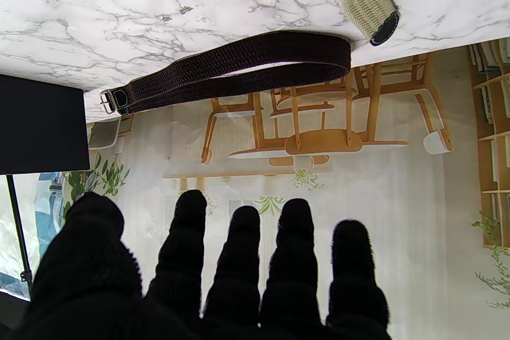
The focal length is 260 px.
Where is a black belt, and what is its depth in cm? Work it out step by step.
Pixel: (188, 81)
Endpoints: (122, 85), (350, 48)
Size in the image = sqrt((350 - 122)^2 + (85 - 48)^2) = 231 px
Real size: about 35.7 cm
Depth = focal length * real size / size in the image = 260 * 35.7 / 231 = 40.2 cm
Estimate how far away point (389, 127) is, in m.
0.593
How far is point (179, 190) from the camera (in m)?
0.783
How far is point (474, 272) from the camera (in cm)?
52.8
